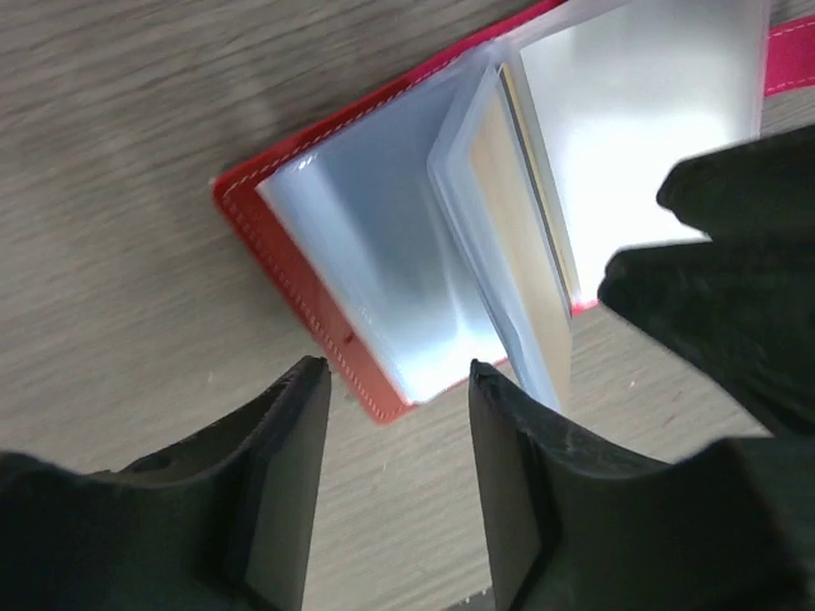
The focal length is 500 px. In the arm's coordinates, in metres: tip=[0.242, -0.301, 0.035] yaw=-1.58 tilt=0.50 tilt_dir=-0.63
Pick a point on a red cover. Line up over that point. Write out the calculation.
Red cover: at (791, 69)
Going straight down, the gripper lands at: (381, 340)
Gap right in the image ≈ 0.135 m
Gap up in the image ≈ 0.081 m
Image right, in the arm's axes = (cos(yaw), sin(yaw)) = (cos(-1.58), sin(-1.58)) = (-0.009, -1.000)
Image up, in the arm's axes = (-sin(yaw), cos(yaw)) = (1.000, -0.009)
Move = gap right · image right + gap up · image up = 0.135 · (-0.009, -1.000) + 0.081 · (1.000, -0.009) = (0.080, -0.136) m
Target = tip + move = (0.242, -0.301) + (0.080, -0.136) = (0.322, -0.437) m
Distance to move = √(0.080² + (-0.136)²) = 0.158 m
Lined up before moving (within 0.02 m)? 0.158 ≥ 0.02, so no
